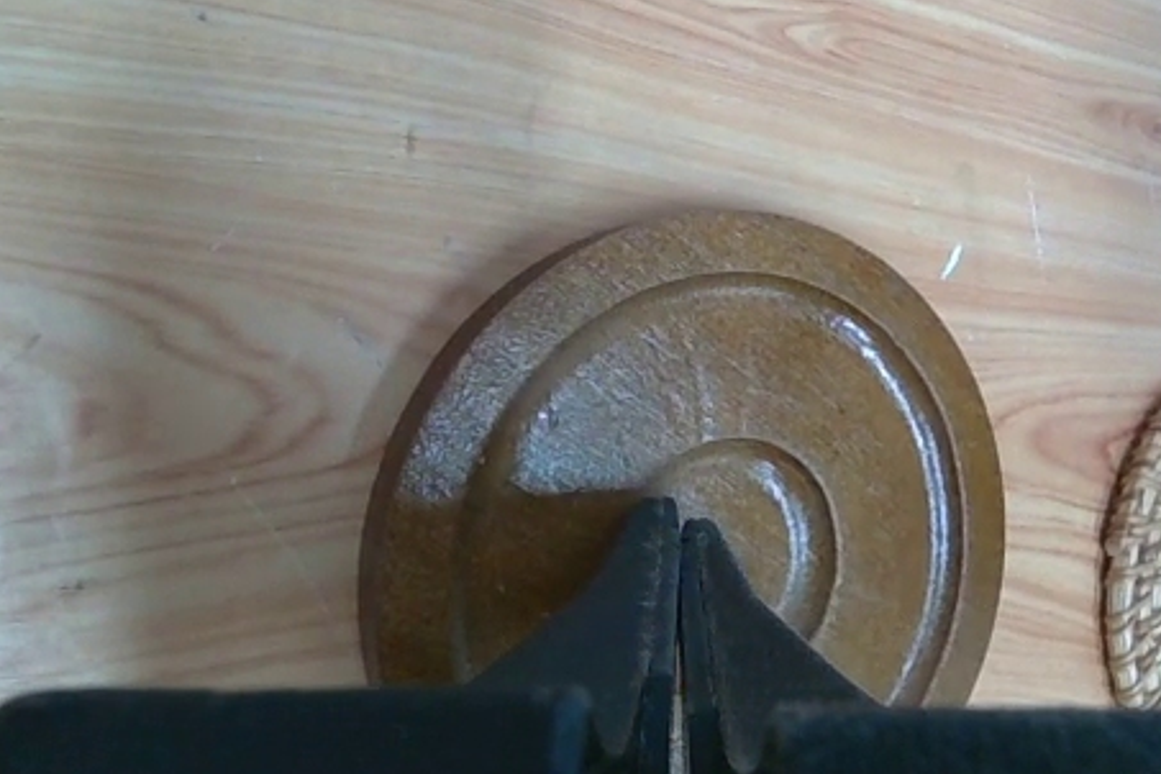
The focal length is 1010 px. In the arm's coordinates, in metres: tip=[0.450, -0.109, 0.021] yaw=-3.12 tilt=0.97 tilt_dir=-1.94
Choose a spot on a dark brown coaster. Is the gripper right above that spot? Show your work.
Dark brown coaster: pixel (688, 426)
Where the gripper would land: (654, 527)
Error right in the picture ≈ 0.000 m
Error up in the picture ≈ 0.016 m
Picture right, in the arm's axes = (cos(yaw), sin(yaw)) = (cos(-3.12), sin(-3.12)) = (-1.000, -0.022)
Picture up, in the arm's axes = (-sin(yaw), cos(yaw)) = (0.022, -1.000)
Move = error right * picture right + error up * picture up = 0.000 * (-1.000, -0.022) + 0.016 * (0.022, -1.000) = (0.000, -0.016) m
New position = tip + move = (0.450, -0.109) + (0.000, -0.016) = (0.450, -0.125) m
Length of the move = sqrt(0.000^2 + (-0.016)^2) = 0.016 m
Lined up (within 0.02 m)? 0.016 < 0.02, so yes
